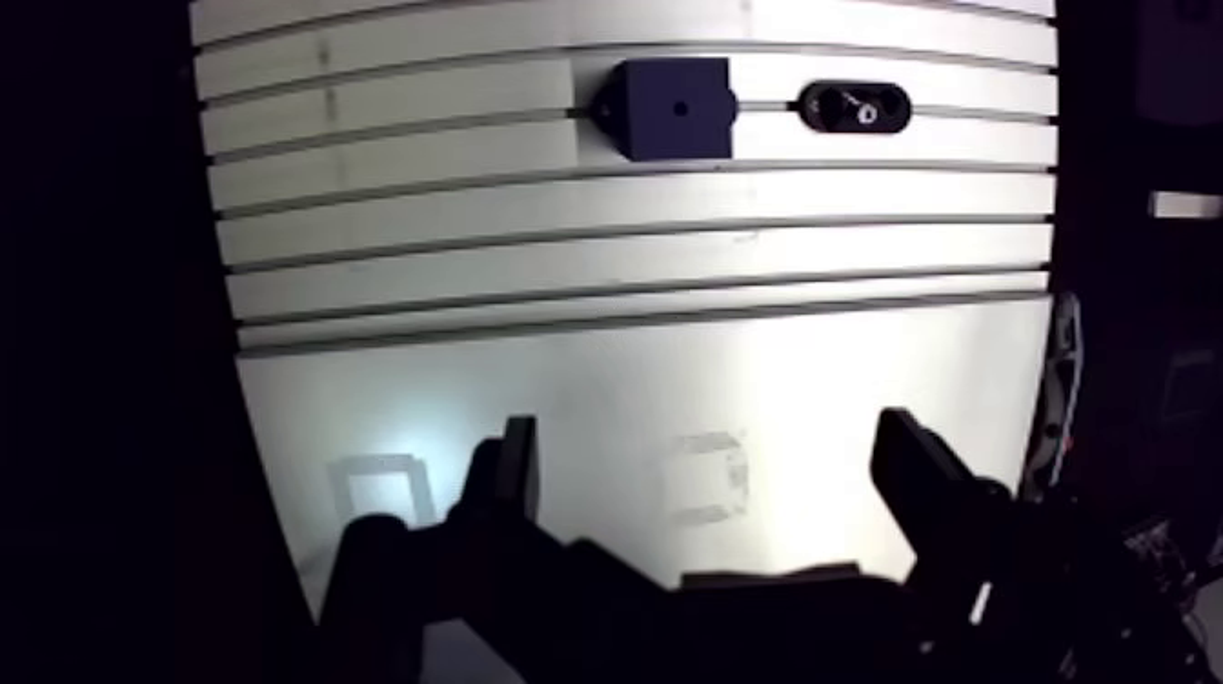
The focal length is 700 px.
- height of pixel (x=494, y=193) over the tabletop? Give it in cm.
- Its height is 0.0 cm.
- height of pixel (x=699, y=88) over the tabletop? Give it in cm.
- Its height is 7.1 cm.
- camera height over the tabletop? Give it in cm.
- It's 56.8 cm up.
